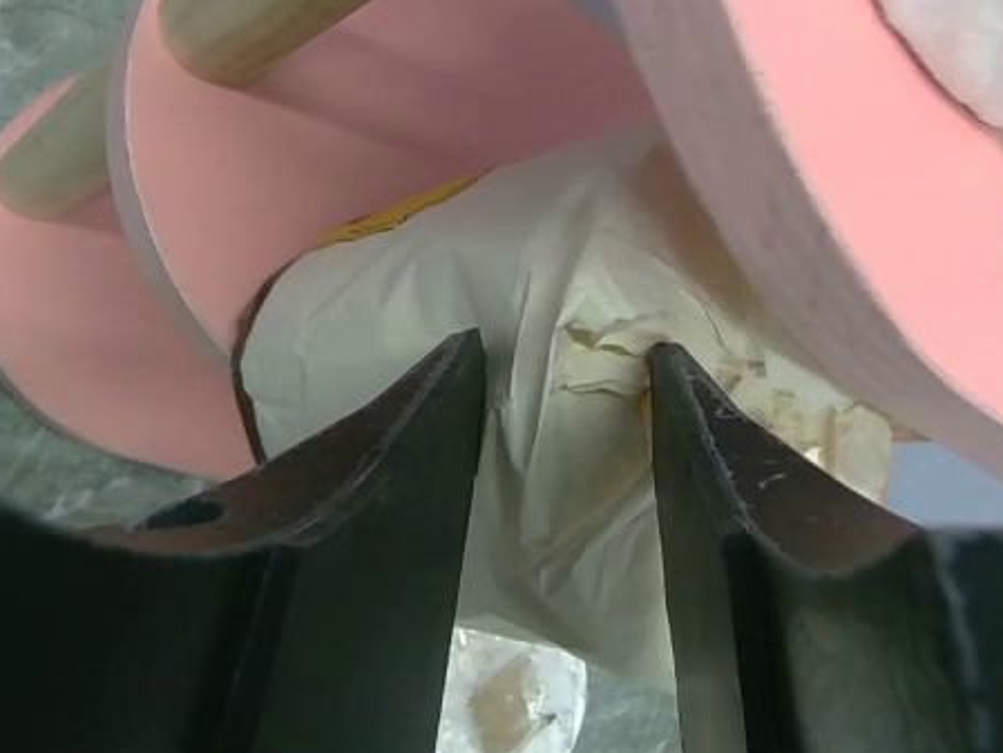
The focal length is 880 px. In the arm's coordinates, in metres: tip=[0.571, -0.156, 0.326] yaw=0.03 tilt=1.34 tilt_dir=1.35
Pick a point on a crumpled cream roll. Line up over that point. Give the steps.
Crumpled cream roll: at (369, 302)
Spot straight below the gripper: (565, 357)
Offset right in the image ≈ -0.006 m
Offset up in the image ≈ 0.018 m
Image right, in the arm's axes = (cos(yaw), sin(yaw)) = (cos(0.03), sin(0.03)) = (1.000, 0.030)
Image up, in the arm's axes = (-sin(yaw), cos(yaw)) = (-0.030, 1.000)
Move = offset right * image right + offset up * image up = -0.006 * (1.000, 0.030) + 0.018 * (-0.030, 1.000) = (-0.007, 0.018) m
Goal = tip + move = (0.571, -0.156) + (-0.007, 0.018) = (0.564, -0.138) m
Length of the move = sqrt((-0.007)^2 + 0.018^2) = 0.019 m
Lined up before the move (within 0.02 m)? 0.019 < 0.02, so yes
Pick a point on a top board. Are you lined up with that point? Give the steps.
Top board: at (961, 226)
Spot straight below the gripper: (565, 357)
Offset right in the image ≈ 0.025 m
Offset up in the image ≈ 0.016 m
Image right, in the arm's axes = (cos(yaw), sin(yaw)) = (cos(0.03), sin(0.03)) = (1.000, 0.030)
Image up, in the arm's axes = (-sin(yaw), cos(yaw)) = (-0.030, 1.000)
Move = offset right * image right + offset up * image up = 0.025 * (1.000, 0.030) + 0.016 * (-0.030, 1.000) = (0.025, 0.017) m
Goal = tip + move = (0.571, -0.156) + (0.025, 0.017) = (0.596, -0.139) m
Length of the move = sqrt(0.025^2 + 0.017^2) = 0.030 m
Lined up (within 0.02 m)? 0.030 >= 0.02, so no
